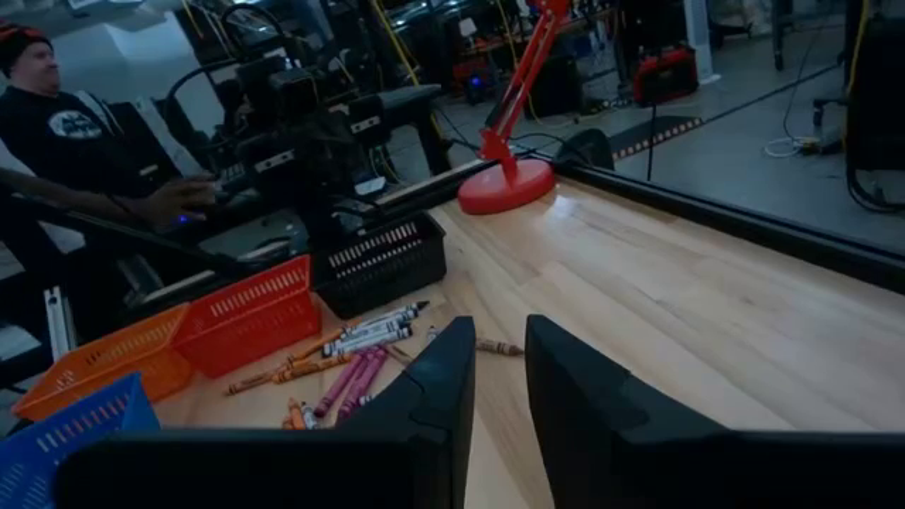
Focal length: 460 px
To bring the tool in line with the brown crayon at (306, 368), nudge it left.
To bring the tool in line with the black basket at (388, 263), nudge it left.
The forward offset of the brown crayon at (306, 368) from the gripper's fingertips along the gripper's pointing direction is 10.9 inches.
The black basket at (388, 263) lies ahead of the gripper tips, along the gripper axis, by 14.7 inches.
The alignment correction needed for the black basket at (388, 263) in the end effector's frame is 3.4 inches to the left and 5.1 inches down.
